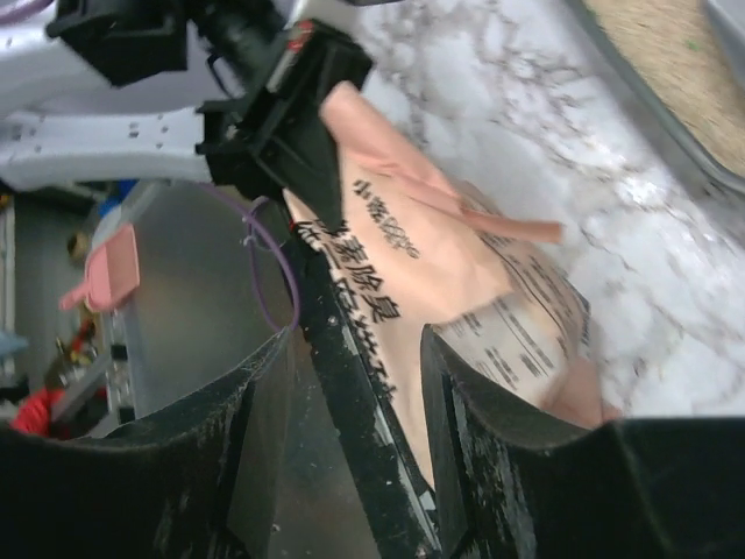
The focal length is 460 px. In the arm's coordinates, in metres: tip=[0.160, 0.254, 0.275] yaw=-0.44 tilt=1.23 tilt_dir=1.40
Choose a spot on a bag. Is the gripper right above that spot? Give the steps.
Bag: at (448, 262)
Going straight down, the gripper lands at: (523, 370)
Gap right in the picture ≈ -0.033 m
Gap up in the picture ≈ 0.068 m
Picture right, in the arm's axes = (cos(yaw), sin(yaw)) = (cos(-0.44), sin(-0.44)) = (0.905, -0.426)
Picture up, in the arm's axes = (-sin(yaw), cos(yaw)) = (0.426, 0.905)
Move = gap right * picture right + gap up * picture up = -0.033 * (0.905, -0.426) + 0.068 * (0.426, 0.905) = (-0.001, 0.076) m
New position = tip + move = (0.160, 0.254) + (-0.001, 0.076) = (0.159, 0.330) m
Length of the move = sqrt((-0.001)^2 + 0.076^2) = 0.076 m
Lined up (within 0.02 m)? 0.076 >= 0.02, so no
